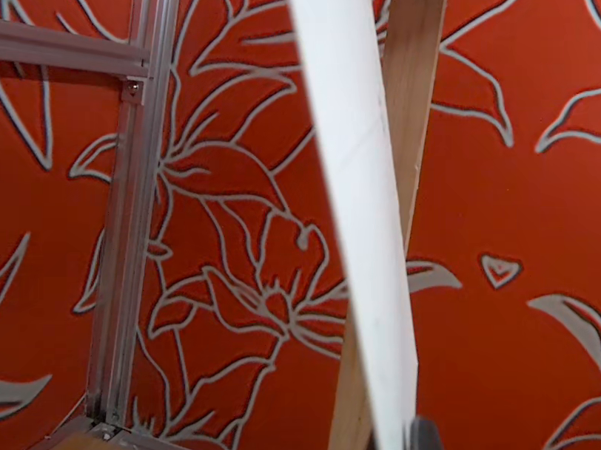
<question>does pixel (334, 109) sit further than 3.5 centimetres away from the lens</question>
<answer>Yes</answer>
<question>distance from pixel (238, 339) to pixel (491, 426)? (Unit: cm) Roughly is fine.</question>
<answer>Estimated: 31 centimetres.</answer>
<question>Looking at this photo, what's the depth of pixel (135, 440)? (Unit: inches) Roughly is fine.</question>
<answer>26 inches from the camera.</answer>
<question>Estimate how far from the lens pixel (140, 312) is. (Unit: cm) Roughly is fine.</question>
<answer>70 centimetres.</answer>
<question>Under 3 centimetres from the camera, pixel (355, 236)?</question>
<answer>No</answer>
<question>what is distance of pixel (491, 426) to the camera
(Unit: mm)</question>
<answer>About 544 millimetres from the camera.</answer>
